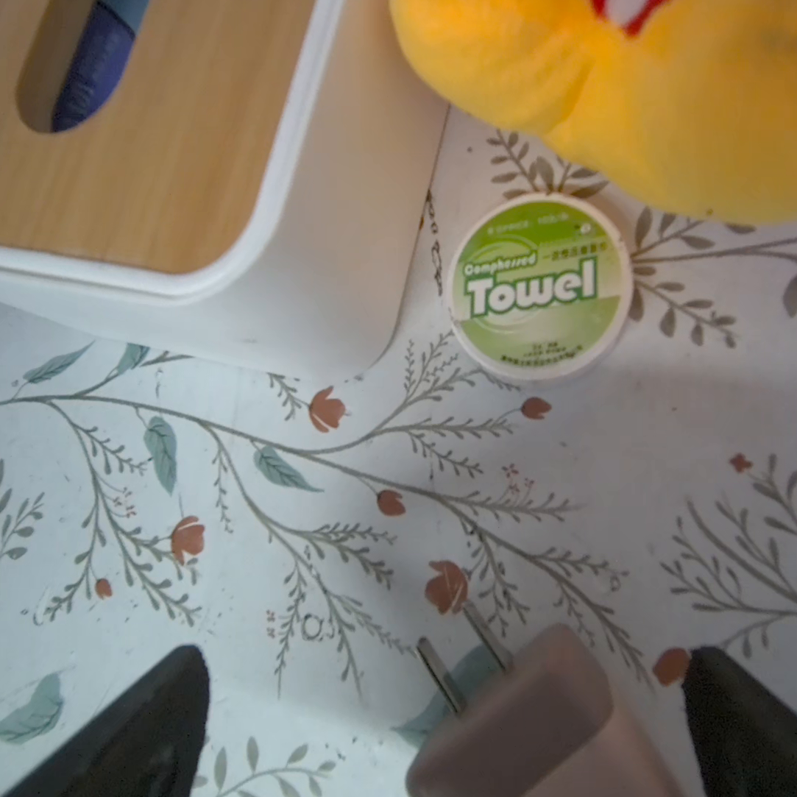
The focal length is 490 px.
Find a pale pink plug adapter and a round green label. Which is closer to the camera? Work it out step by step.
Pale pink plug adapter: pixel (540, 769), depth ~ 8.7 cm
Round green label: pixel (540, 275), depth ~ 12.2 cm
Depths: 8.7 < 12.2
Closer: pale pink plug adapter
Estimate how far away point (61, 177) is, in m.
0.099
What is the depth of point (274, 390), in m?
0.147
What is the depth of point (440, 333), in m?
0.138
